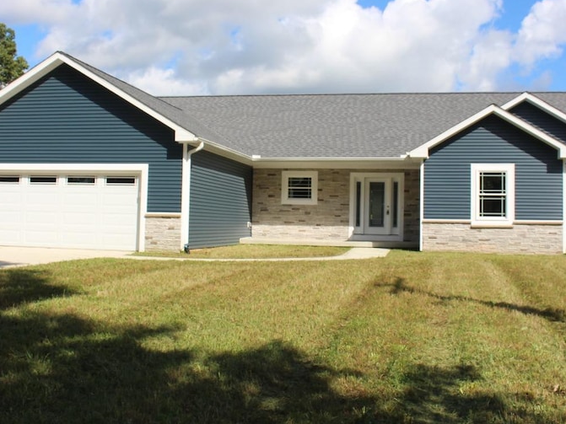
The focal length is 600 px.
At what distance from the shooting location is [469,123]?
656 inches

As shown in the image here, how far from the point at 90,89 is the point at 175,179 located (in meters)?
3.42

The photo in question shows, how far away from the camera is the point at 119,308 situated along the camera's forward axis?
7014 mm

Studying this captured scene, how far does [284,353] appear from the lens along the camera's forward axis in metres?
5.26

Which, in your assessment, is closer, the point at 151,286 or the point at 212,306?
the point at 212,306

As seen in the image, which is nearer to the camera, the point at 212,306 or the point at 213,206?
the point at 212,306

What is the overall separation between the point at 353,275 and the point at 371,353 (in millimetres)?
5210

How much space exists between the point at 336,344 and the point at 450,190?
1226 cm

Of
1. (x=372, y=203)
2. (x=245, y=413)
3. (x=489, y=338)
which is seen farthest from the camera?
(x=372, y=203)

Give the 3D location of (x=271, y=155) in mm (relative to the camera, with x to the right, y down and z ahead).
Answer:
(-371, -1809, 19219)

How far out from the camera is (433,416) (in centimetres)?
399

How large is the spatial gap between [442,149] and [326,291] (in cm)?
978

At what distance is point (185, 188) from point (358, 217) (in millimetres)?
6647

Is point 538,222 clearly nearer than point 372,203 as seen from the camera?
Yes

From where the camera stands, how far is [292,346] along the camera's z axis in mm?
5515

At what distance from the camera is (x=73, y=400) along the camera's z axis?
4.18 m

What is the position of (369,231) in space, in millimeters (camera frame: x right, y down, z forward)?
(2840, 627, 19657)

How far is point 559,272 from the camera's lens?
11.5 metres

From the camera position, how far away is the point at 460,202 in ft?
55.5

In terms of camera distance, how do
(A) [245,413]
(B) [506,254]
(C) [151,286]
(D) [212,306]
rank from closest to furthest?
(A) [245,413] < (D) [212,306] < (C) [151,286] < (B) [506,254]

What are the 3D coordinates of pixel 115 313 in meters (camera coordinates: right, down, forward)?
(-1.83, 1.11, 6.69)

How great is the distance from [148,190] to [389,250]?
6762 millimetres

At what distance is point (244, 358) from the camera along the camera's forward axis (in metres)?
5.09
